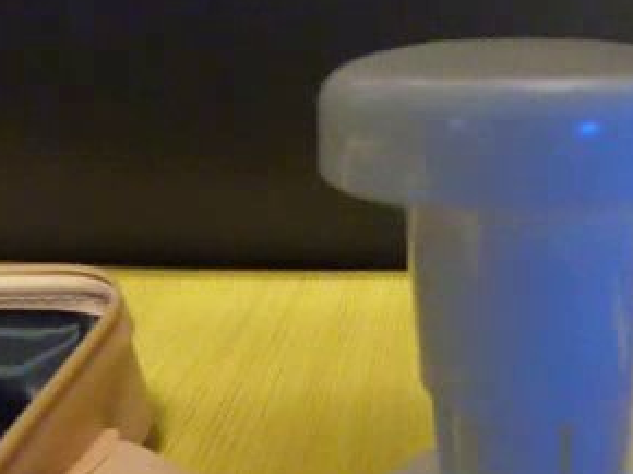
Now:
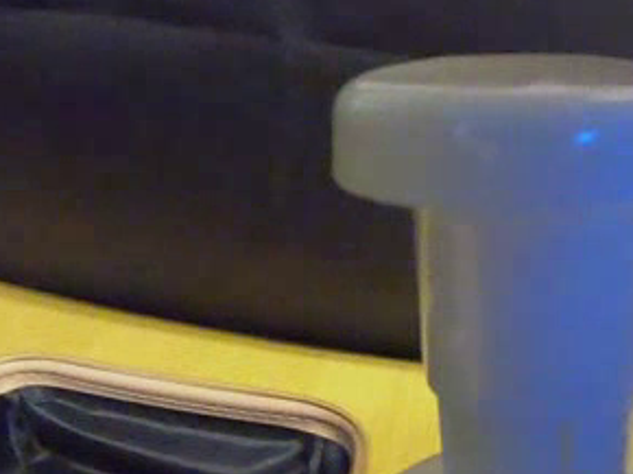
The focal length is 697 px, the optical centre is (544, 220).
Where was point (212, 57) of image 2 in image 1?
out of view
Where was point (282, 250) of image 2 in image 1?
[104, 148]
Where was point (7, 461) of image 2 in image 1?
out of view
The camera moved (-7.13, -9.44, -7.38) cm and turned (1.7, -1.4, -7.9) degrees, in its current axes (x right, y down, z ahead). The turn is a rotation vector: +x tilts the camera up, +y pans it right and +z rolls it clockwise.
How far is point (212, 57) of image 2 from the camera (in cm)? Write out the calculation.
Same point in image 1: out of view, so can't triangulate
Depth ~ 35.3 cm
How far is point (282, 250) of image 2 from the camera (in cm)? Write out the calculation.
Same point in image 1: (104, 148)
Lens distortion: too large to triangulate
Depth ~ 43.5 cm
